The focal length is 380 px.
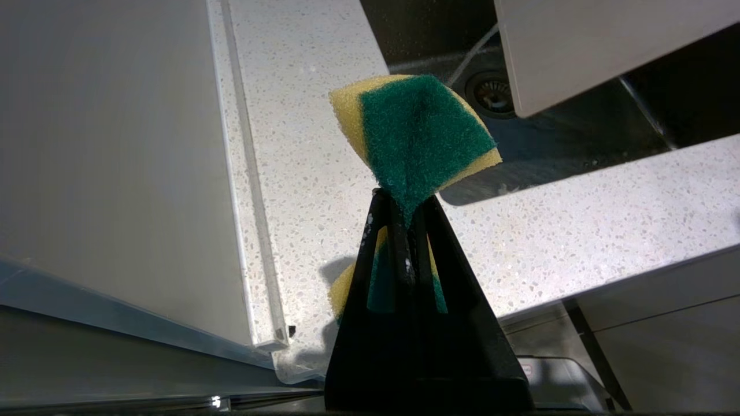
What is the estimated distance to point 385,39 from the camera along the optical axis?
643 mm

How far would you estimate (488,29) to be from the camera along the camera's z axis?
68.1 cm

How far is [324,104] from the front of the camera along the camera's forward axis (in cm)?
38.2

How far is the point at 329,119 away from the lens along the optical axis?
374 millimetres

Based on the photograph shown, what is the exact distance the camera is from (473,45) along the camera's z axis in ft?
2.310

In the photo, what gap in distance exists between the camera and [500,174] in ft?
1.927
